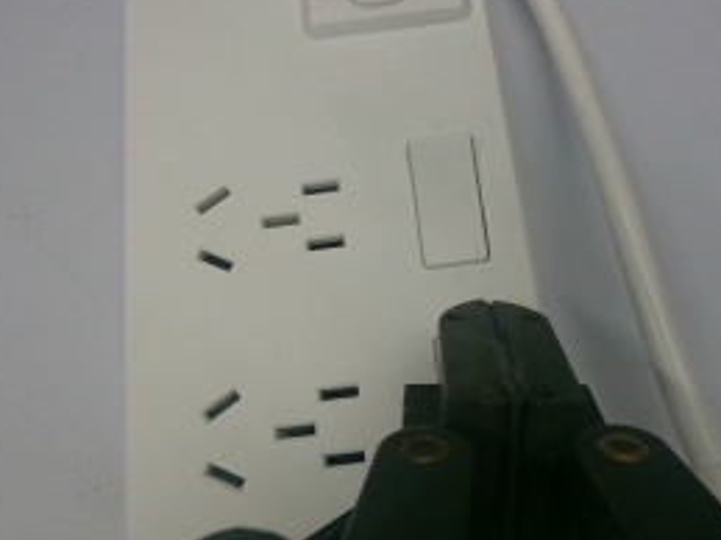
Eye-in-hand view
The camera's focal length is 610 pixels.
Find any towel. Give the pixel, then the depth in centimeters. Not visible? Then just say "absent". absent
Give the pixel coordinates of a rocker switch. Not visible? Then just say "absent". <446, 201>
